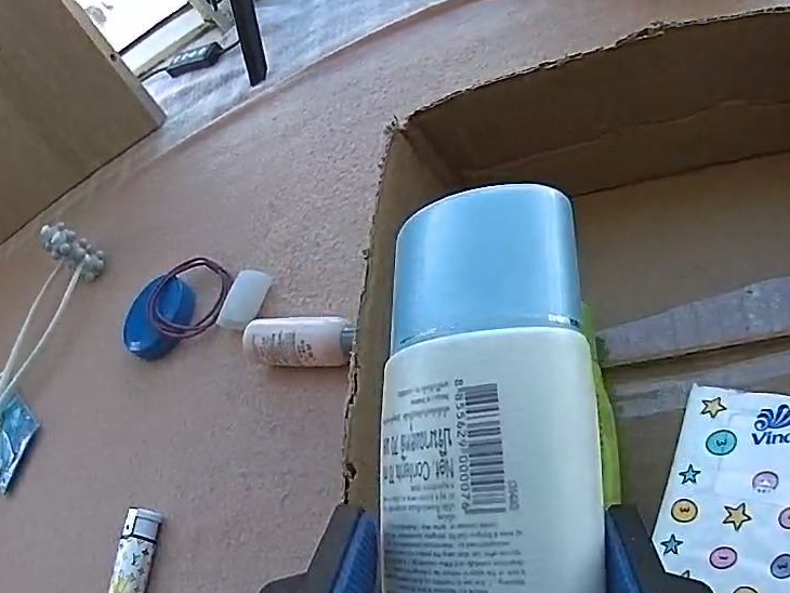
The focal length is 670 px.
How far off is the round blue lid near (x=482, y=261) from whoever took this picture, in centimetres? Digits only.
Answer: 12.0
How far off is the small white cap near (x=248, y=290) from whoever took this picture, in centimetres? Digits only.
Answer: 31.7
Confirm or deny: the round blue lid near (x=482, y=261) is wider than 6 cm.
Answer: no
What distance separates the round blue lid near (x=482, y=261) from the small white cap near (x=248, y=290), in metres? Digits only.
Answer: 0.229
